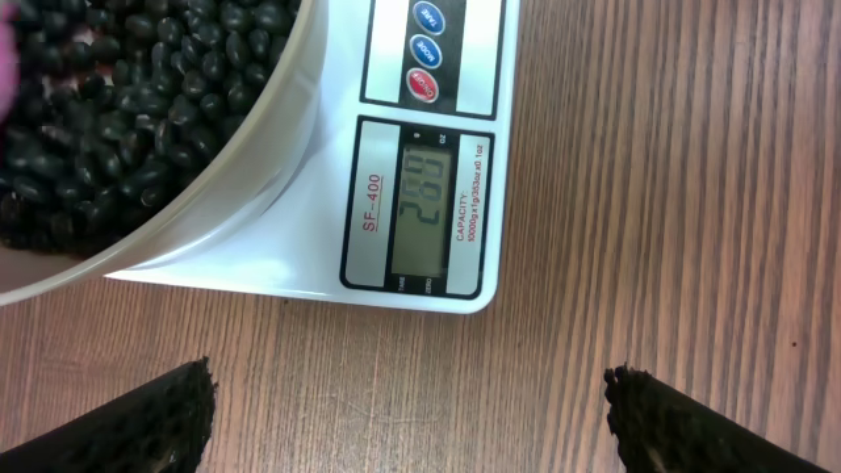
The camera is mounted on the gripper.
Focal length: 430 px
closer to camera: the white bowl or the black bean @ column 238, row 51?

The white bowl.

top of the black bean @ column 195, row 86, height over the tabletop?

6.2 cm.

